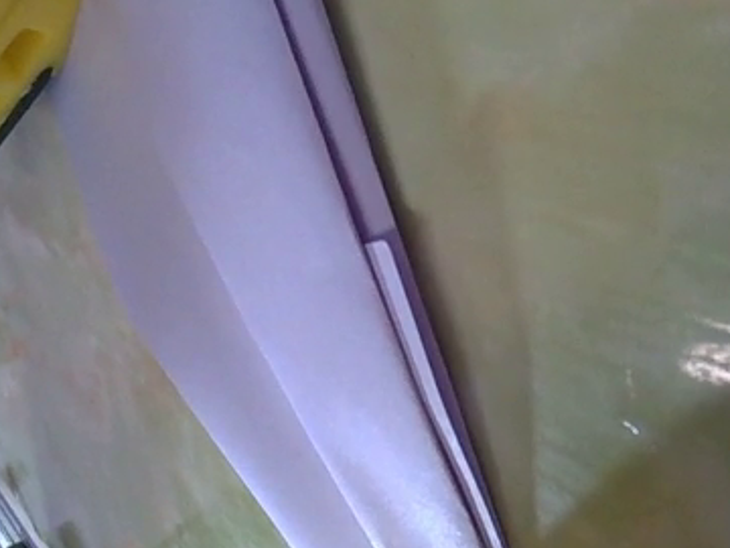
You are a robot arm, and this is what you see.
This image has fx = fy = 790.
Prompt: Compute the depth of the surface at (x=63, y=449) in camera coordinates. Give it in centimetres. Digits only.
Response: 27.1

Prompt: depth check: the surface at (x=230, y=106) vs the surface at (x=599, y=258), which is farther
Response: surface at (x=230, y=106)

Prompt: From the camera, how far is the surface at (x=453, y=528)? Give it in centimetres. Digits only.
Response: 8.6

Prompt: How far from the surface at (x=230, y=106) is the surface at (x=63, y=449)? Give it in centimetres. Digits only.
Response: 21.0

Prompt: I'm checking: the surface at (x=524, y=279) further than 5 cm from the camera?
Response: Yes.

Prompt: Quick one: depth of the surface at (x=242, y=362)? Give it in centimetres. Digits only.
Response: 11.9

